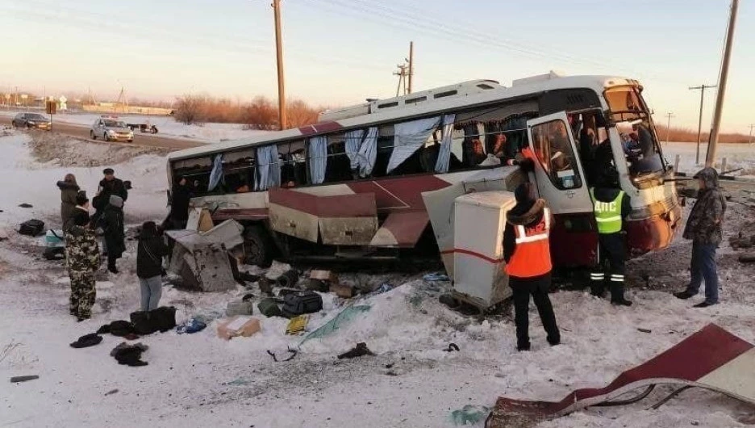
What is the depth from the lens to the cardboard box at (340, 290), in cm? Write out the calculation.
Opposite edges: (330, 288), (353, 292)
True size across the line of sight ≈ 36.9 cm
Apparent size = √((353 − 330)² + (292 − 288)²) = 23 px
Focal length ≈ 530 px
Distance = focal length × true size ÷ apparent size = 530 × 36.9 ÷ 23 = 850.3 cm
